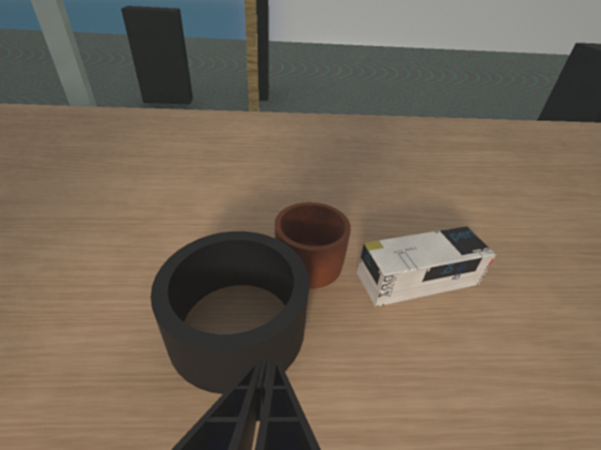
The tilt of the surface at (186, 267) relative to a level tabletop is 90°.
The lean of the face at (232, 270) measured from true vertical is 0°.
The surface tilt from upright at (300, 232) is 3°.
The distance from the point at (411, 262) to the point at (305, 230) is 9.6 centimetres.
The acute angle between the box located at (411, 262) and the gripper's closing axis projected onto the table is 15°.
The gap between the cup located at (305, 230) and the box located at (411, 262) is 1.1 centimetres.
